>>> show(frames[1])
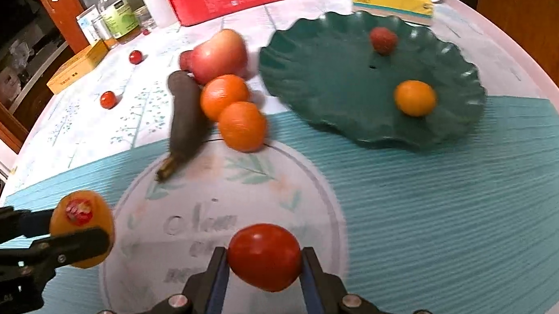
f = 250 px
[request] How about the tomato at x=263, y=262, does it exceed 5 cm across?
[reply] no
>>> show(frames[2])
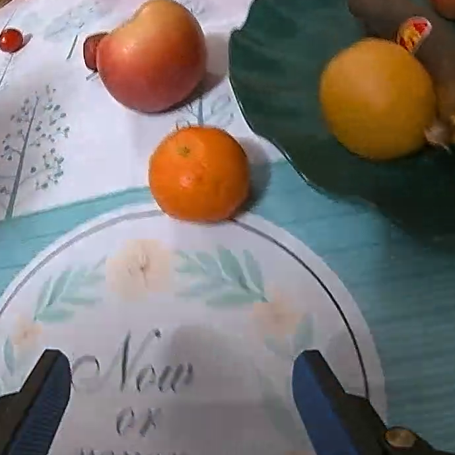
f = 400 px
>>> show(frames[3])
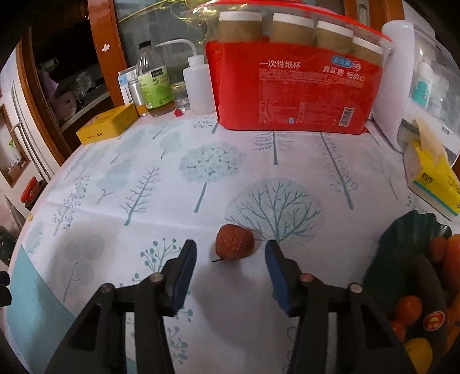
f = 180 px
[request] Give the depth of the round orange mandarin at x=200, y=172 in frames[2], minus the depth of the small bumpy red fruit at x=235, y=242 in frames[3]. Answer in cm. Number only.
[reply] 3.6
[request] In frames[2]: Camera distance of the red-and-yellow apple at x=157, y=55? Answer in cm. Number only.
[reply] 19.6
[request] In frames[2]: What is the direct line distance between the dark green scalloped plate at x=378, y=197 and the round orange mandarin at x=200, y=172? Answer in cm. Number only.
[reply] 7.2
